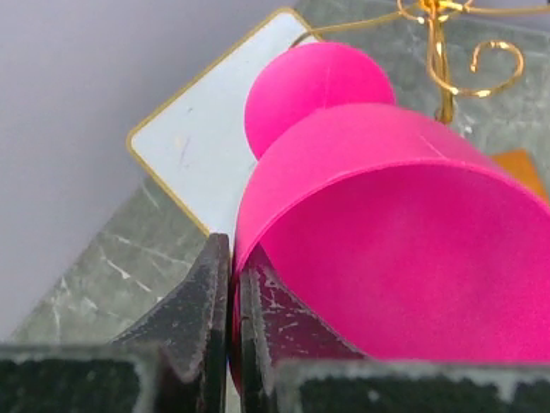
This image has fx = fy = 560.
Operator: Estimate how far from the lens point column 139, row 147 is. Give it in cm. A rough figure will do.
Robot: 69 centimeters.
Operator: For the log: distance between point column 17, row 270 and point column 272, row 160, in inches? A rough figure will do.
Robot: 26 inches.
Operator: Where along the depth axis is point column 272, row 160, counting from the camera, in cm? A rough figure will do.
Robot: 15 centimeters.
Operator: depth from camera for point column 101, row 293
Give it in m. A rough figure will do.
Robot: 0.75 meters.
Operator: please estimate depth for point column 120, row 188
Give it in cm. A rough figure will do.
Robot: 81 centimeters.
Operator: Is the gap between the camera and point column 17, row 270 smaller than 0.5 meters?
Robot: Nope.
